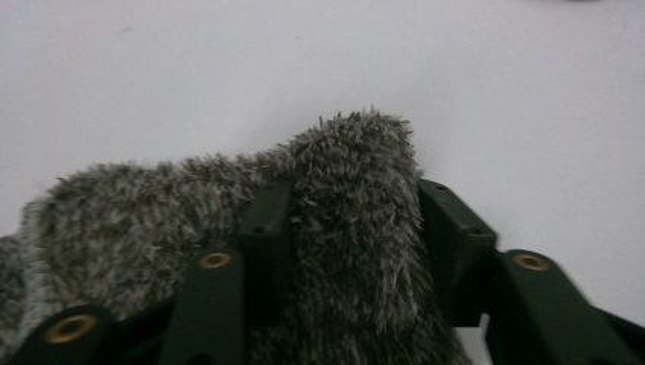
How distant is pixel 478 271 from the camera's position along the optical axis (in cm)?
7.2

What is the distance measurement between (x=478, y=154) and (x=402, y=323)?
7.2 cm

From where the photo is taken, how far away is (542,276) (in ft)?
0.204

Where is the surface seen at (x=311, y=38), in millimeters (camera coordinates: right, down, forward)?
(-5, -64, 145)

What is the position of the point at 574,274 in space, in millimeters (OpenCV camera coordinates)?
(82, 30, 106)

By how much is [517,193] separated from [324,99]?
0.080 meters

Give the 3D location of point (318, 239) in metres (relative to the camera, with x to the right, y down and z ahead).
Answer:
(-0.001, 0.016, 0.091)

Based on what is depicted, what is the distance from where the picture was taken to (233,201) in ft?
0.331

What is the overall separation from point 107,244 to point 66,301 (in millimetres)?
18

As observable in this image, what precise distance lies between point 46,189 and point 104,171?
0.135ft

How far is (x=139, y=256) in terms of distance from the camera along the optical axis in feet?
0.315

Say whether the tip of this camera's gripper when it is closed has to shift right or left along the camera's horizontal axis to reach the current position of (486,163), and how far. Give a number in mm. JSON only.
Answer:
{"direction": "right", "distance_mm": 50}

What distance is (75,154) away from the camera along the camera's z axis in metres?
0.134

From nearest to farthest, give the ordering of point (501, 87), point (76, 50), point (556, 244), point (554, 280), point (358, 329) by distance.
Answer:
1. point (554, 280)
2. point (358, 329)
3. point (556, 244)
4. point (501, 87)
5. point (76, 50)

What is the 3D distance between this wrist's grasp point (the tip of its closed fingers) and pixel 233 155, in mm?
45

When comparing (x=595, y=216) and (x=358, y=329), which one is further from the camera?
(x=595, y=216)

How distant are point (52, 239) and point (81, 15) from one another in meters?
0.125

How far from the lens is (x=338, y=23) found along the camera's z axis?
0.147 metres

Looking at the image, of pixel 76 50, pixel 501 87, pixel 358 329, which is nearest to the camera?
pixel 358 329

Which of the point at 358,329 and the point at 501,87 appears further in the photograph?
the point at 501,87

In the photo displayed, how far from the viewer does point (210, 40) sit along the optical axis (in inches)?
5.88

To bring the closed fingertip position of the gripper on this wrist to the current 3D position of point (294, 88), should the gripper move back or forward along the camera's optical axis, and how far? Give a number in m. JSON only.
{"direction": "forward", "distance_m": 0.024}

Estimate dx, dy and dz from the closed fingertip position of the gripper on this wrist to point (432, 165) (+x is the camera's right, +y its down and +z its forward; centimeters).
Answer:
(3.1, -1.4, 0.8)

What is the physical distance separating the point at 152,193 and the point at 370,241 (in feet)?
0.232

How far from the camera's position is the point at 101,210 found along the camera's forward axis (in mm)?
100

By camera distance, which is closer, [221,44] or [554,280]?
[554,280]

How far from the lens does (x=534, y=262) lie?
6.7 centimetres
